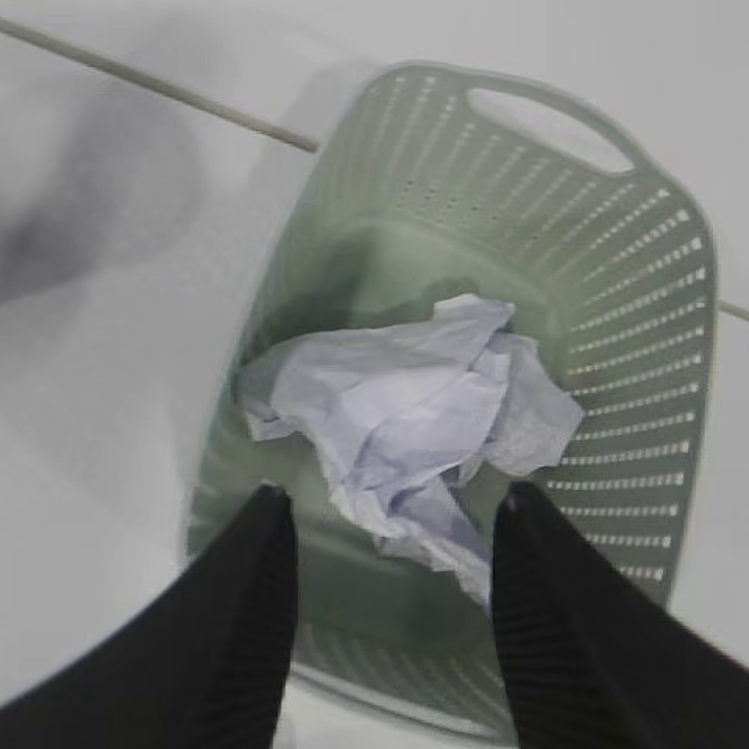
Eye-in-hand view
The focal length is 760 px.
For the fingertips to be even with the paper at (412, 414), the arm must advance 13 cm.
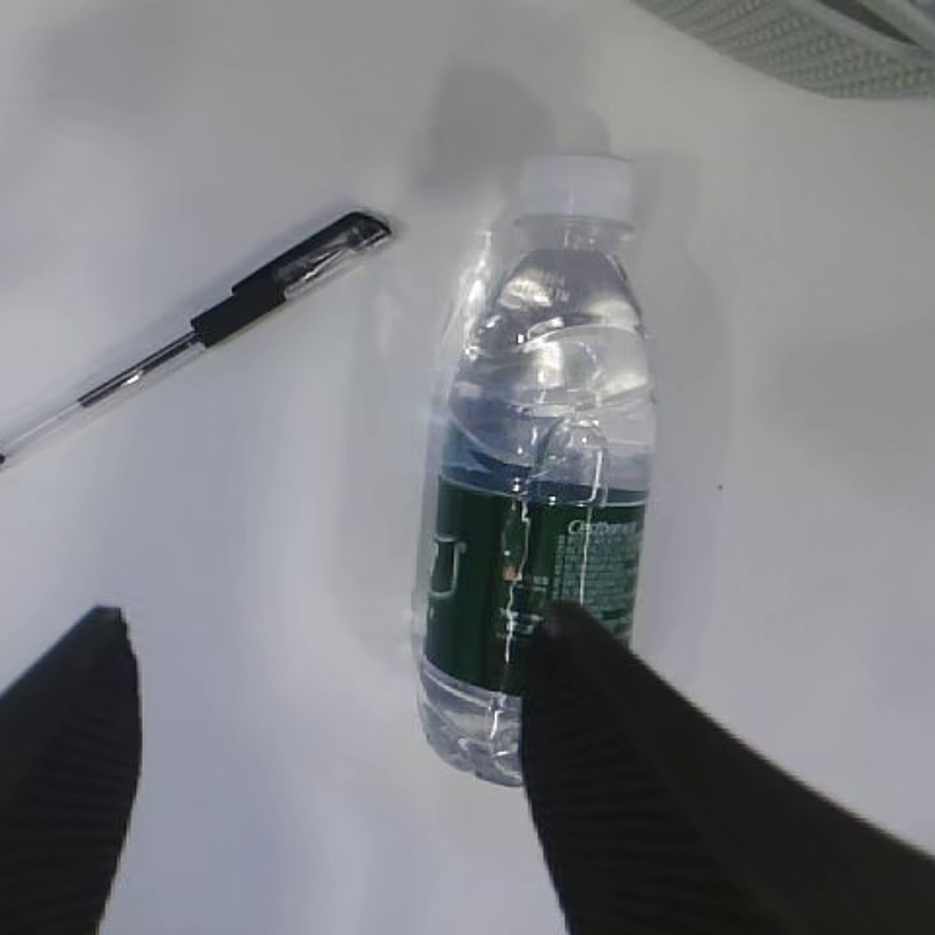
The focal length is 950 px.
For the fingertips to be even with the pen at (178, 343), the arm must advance 19 cm.
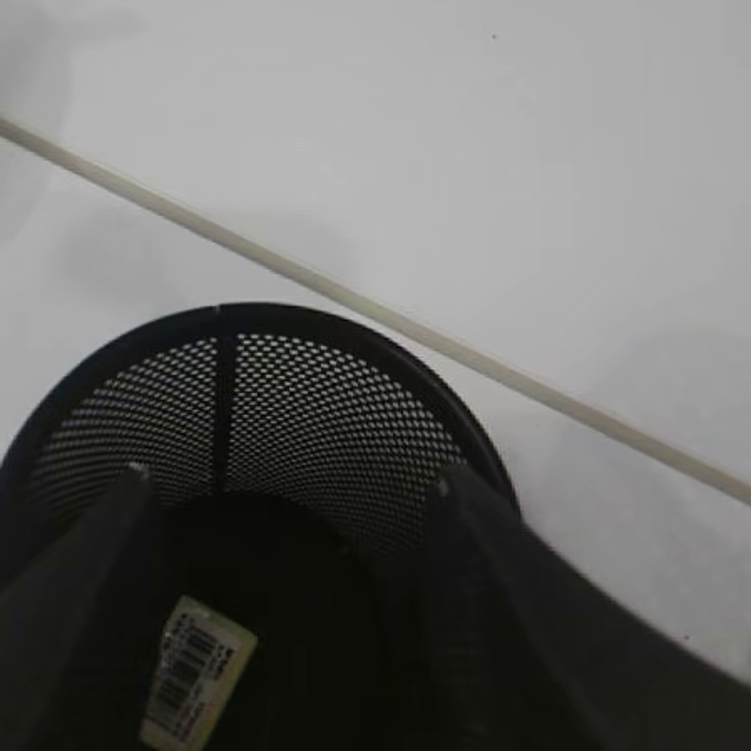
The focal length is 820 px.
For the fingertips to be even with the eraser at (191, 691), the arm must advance 4 cm.
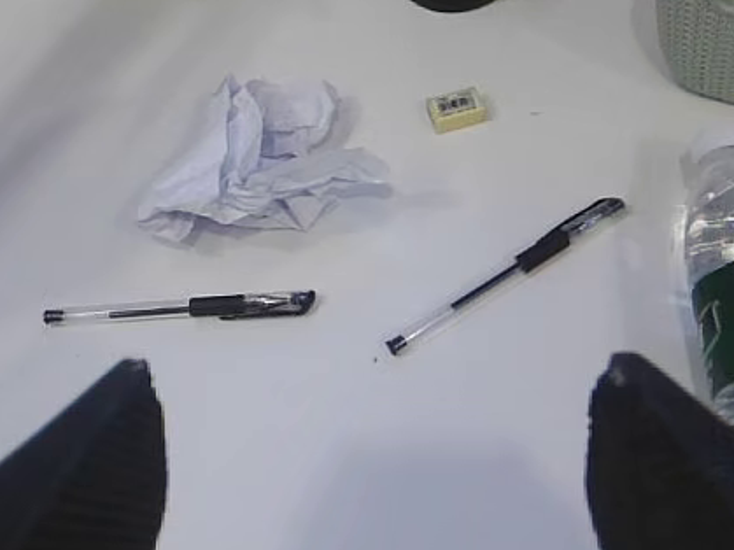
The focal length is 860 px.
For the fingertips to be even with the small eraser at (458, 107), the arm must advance 40 cm.
